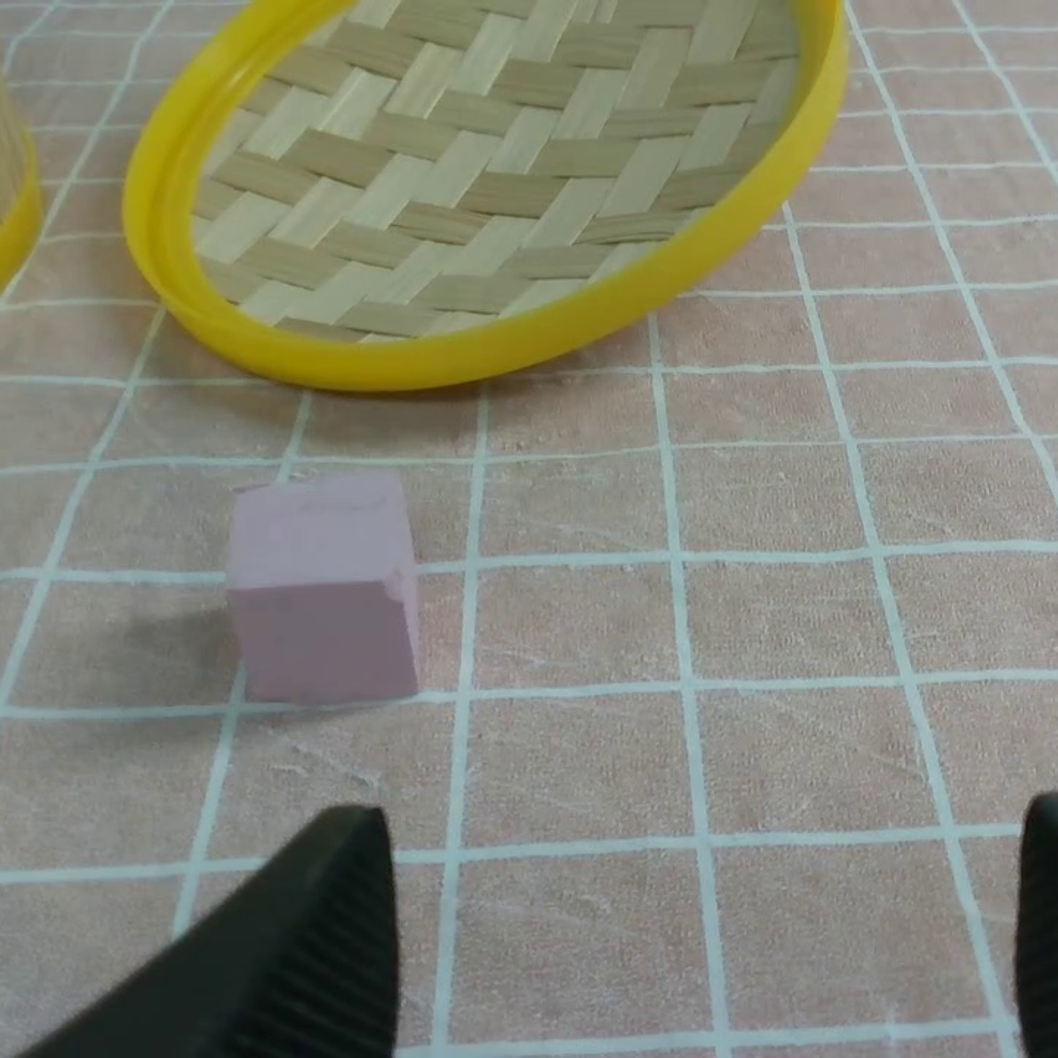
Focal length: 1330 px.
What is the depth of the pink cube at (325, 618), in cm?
28.0
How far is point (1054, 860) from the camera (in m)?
0.107
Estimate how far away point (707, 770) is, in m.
0.267
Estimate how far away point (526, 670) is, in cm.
28.7
